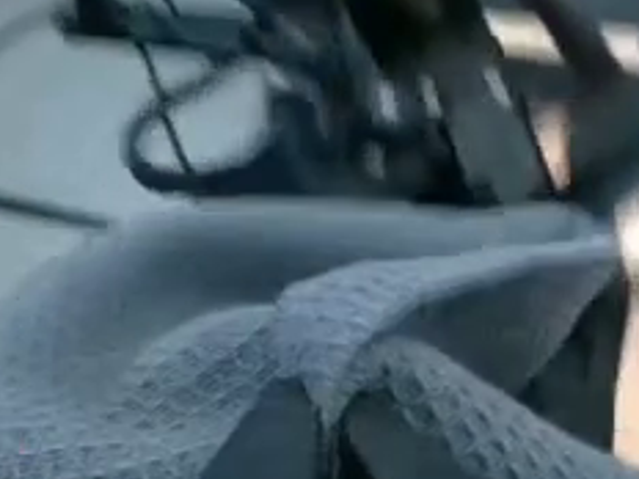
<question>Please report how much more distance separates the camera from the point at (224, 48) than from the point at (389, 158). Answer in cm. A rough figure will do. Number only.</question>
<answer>56</answer>
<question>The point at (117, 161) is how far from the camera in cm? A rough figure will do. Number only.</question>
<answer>244</answer>
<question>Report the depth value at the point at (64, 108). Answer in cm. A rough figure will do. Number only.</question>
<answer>273</answer>
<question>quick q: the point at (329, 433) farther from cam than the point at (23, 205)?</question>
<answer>no</answer>
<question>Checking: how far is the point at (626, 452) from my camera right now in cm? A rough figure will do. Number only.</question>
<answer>41</answer>
